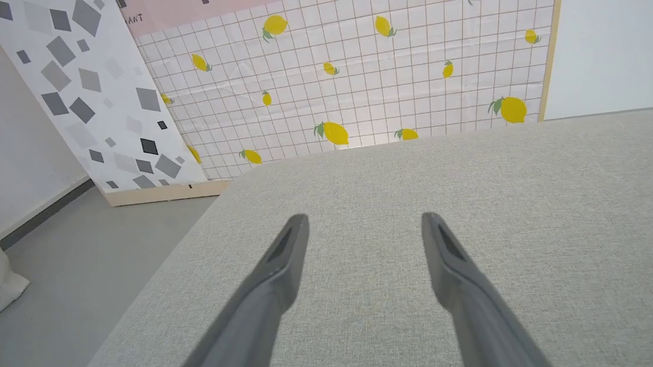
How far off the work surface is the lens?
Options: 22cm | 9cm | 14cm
22cm
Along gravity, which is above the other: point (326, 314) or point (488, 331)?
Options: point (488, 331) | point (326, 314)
point (488, 331)
